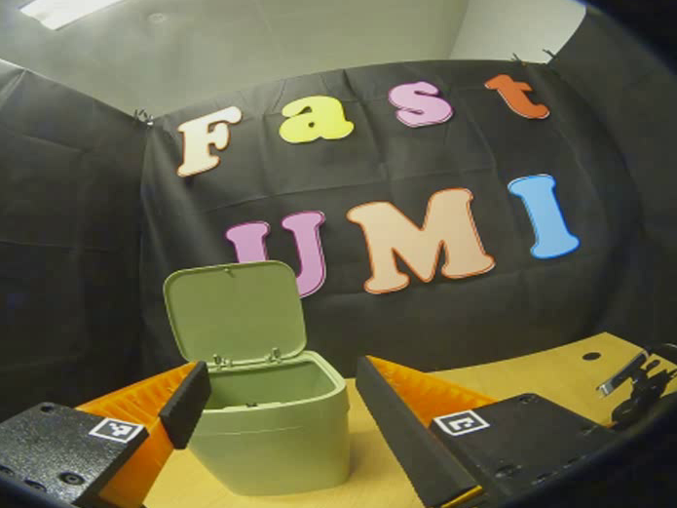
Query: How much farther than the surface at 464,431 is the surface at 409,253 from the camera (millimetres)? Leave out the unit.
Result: 722
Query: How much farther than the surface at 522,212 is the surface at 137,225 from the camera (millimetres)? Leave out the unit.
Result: 179
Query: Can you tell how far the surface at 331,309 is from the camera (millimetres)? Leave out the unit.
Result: 822
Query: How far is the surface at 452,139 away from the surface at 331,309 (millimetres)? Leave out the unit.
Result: 680
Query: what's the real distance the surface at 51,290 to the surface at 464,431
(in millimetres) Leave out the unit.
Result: 903
